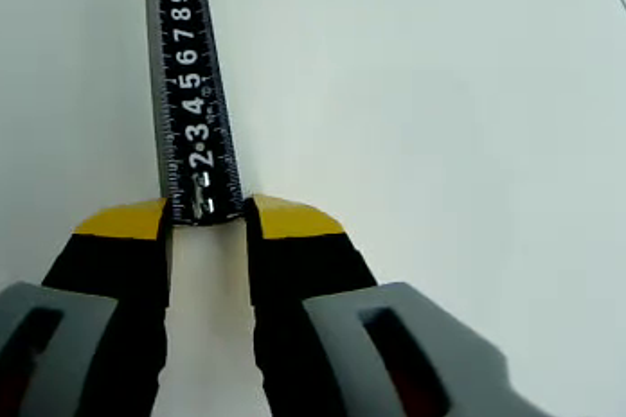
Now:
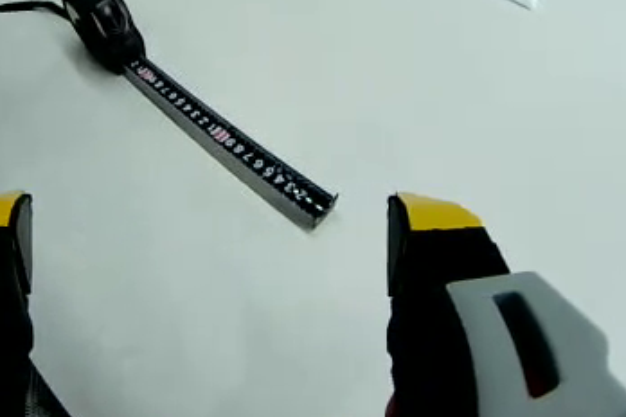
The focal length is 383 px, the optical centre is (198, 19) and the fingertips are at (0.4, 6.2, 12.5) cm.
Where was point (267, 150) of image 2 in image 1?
[214, 44]
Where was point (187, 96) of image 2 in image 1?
out of view
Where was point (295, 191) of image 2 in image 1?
[198, 146]
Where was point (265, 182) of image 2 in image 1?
[166, 95]
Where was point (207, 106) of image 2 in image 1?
out of view
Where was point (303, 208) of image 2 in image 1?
[184, 187]
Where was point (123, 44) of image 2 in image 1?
out of view
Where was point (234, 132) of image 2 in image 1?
out of view
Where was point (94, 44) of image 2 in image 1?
out of view
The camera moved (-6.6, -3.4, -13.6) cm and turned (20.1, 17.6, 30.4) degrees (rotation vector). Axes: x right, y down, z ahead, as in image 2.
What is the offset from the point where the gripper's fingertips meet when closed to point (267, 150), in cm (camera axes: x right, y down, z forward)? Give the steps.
Same point in image 1: (214, 44)
Lens distortion: small
Without the rotation = (214, 44) rotated by (-20.1, -17.6, -30.4) degrees = (145, 205)
Parallax in x = 145 - 267 = -122 px
Pixels from centre = 145 - 198 = -53 px
Depth = (focal length × move right - pixels from centre × move ahead) / parallax = (383 × (-6.6) - (-53) × (-13.6)) / (-122) = (-2527.8 - 720.8) / (-122) = -3248.6 / (-122) = 26.6 cm
Right of the camera ≈ 5.0 cm
Down from the camera ≈ 9.6 cm
Offset = (right, down, depth) - fingertips = (5.0, 9.6, 26.6) - (0.4, 6.2, 12.5) = (4.6, 3.4, 14.1) cm
Between the fingers? no
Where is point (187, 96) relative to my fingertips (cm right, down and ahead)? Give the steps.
Same point in image 1: out of view, so can't triangulate
Depth by eye ≈ 31.9 cm
Right of the camera = (x - centre x) × depth / focal length = (187 - 198) × 31.9 / 383 = -0.9 cm
Down from the camera = (y - centre y) × depth / focal length = (96 - 19) × 31.9 / 383 = 6.4 cm
Offset = (right, down, depth) - fingertips = (-0.9, 6.4, 31.9) - (0.4, 6.2, 12.5) = (-1.3, 0.2, 19.4) cm
Between the fingers? no
